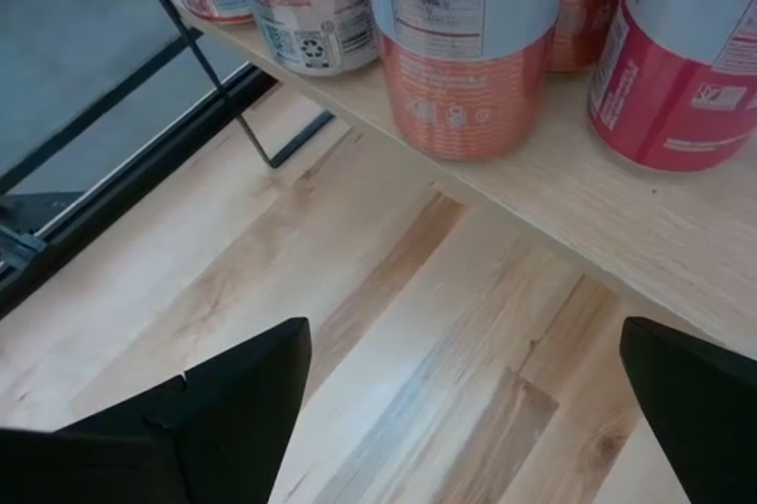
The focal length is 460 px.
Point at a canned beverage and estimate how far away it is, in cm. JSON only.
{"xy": [318, 33], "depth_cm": 19.1}
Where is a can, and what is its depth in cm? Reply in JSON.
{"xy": [463, 50], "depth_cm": 14.1}
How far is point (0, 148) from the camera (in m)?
1.364
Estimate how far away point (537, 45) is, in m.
0.150
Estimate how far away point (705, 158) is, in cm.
17.2
